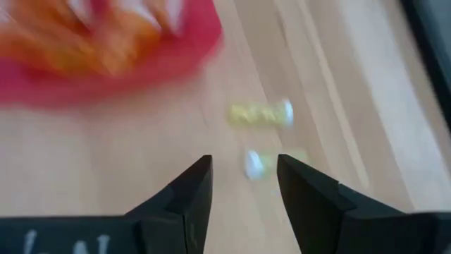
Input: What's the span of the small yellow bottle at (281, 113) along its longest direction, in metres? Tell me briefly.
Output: Roughly 0.074 m.
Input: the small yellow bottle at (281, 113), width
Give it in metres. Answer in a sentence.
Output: My estimate is 0.023 m.
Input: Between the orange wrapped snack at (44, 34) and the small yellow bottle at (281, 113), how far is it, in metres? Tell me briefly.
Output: Just about 0.228 m.
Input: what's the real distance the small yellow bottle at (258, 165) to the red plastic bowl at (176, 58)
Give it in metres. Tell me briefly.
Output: Roughly 0.137 m in a straight line.
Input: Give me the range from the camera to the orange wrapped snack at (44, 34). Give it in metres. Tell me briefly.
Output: About 0.174 m from the camera.
